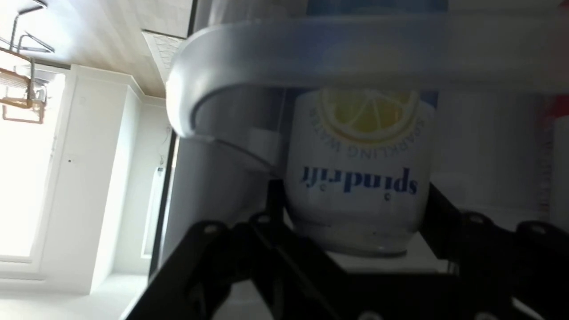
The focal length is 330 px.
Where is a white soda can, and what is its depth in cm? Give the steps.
Location: (358, 170)
Edges: (287, 164), (429, 176)
Span in pixels = √((429 − 287)² + (176 − 164)²) = 143 px
True span ≈ 5.7 cm
Depth = focal length × true span / span in pixels = 330 × 5.7 / 143 = 13.2 cm
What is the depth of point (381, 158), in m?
0.12
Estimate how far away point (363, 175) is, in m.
0.12
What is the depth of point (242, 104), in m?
0.12
